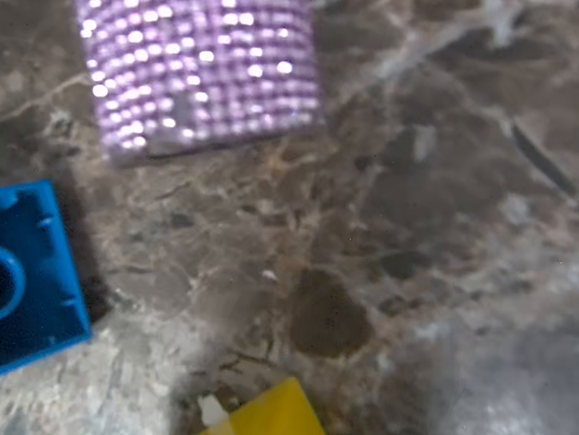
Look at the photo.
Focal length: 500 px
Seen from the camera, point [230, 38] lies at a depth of 66 mm.
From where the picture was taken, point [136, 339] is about 106 mm away.
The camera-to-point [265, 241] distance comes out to 102 mm.
